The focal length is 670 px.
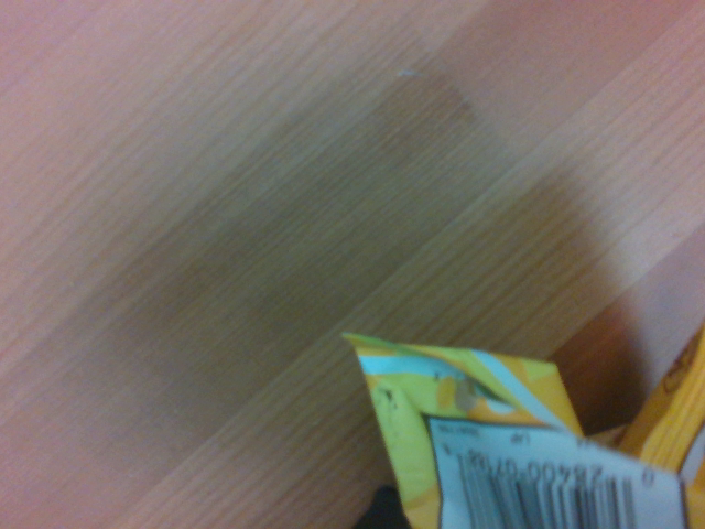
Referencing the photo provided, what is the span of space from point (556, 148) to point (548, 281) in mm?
26

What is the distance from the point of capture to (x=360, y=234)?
12.7 cm

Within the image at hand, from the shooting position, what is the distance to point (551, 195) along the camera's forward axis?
132 mm

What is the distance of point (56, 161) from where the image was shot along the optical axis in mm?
116

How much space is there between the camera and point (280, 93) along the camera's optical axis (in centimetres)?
12.2

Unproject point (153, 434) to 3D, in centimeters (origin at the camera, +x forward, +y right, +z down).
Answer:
(12.5, -3.7, 3.3)

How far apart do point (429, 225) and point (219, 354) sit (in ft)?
0.153

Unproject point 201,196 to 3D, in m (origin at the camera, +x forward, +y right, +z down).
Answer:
(0.121, -0.028, -0.011)

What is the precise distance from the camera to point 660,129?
134mm

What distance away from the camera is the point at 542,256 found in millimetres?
133

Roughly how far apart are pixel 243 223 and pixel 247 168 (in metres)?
0.010

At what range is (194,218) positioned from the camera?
0.397 ft

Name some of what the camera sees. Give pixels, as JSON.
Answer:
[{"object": "chip bag", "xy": [485, 452]}]

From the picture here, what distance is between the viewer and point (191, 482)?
0.128 metres

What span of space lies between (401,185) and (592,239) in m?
0.040
